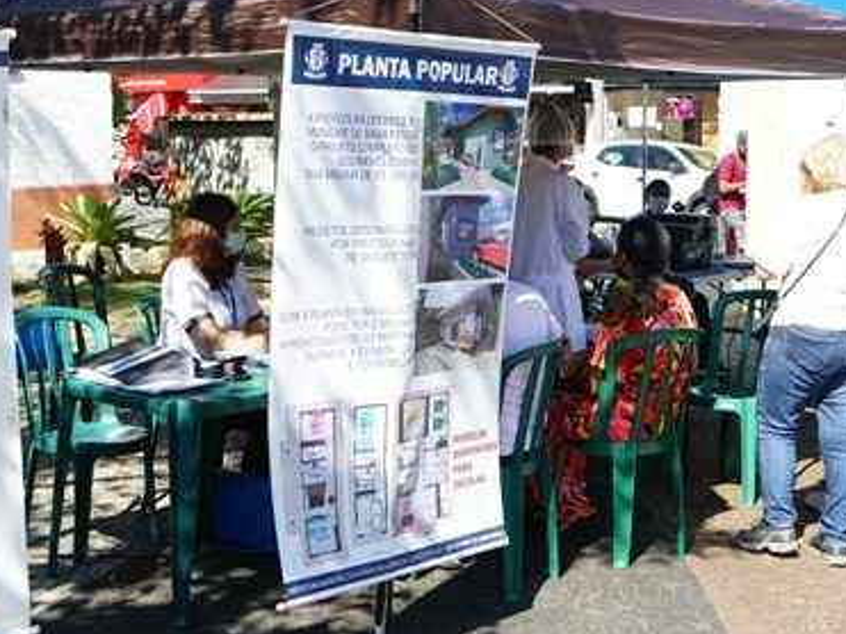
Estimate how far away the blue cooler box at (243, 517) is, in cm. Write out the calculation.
Opposite edges: (244, 473), (245, 552)
Physical size ≈ 28.1 cm
Size in pixels = √((245 − 244)² + (552 − 473)²) = 79 px
Focal length ≈ 1430 px
Distance from the camera = focal length × physical size ÷ size in pixels = 1430 × 28.1 ÷ 79 = 508.6 cm
